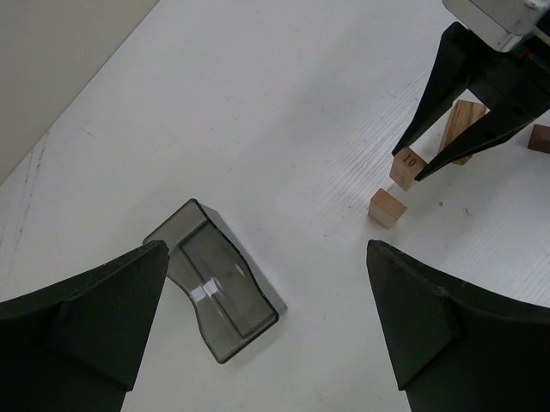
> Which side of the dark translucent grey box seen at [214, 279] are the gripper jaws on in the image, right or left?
right
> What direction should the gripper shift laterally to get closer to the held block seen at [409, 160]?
right
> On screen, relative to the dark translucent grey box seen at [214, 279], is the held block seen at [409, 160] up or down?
up
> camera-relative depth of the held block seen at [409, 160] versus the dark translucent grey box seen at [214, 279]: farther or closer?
closer
